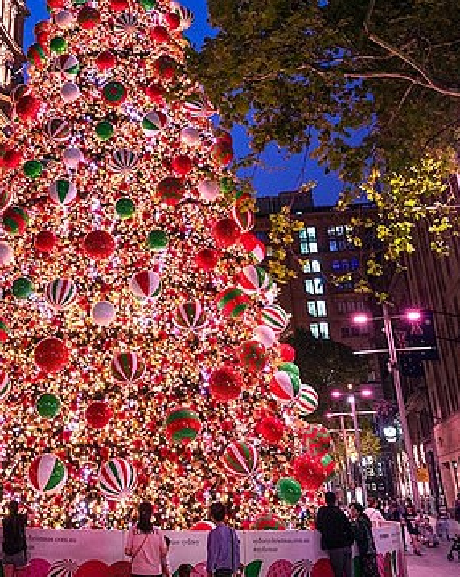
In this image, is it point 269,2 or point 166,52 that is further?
point 166,52

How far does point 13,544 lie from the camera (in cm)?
1116

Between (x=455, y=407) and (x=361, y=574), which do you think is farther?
(x=455, y=407)

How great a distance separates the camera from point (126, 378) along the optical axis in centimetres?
1161

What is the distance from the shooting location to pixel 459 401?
46.7 meters

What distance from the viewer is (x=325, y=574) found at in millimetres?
13283

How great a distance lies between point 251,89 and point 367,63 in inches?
75.4

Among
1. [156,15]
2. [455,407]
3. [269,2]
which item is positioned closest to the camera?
[269,2]

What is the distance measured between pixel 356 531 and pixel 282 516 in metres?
1.42

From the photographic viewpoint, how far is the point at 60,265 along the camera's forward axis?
12751 millimetres

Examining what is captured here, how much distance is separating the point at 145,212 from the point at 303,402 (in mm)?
4417

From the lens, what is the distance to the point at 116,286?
12.6m

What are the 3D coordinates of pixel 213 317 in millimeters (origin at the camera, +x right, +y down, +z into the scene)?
(-345, 463, 12806)

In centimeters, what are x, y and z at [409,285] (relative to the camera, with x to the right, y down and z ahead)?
(1459, -70, 6205)

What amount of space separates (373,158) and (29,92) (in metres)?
7.04

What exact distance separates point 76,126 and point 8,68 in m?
45.2

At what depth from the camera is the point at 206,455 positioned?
12.4 meters

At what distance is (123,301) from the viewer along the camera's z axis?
494 inches

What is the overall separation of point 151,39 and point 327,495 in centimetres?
936

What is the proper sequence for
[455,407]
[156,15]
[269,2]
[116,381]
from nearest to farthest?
[269,2]
[116,381]
[156,15]
[455,407]

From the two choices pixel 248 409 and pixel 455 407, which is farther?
pixel 455 407

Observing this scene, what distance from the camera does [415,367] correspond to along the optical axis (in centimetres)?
3905

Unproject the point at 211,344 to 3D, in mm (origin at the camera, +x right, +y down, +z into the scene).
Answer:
(-374, 930, 12689)
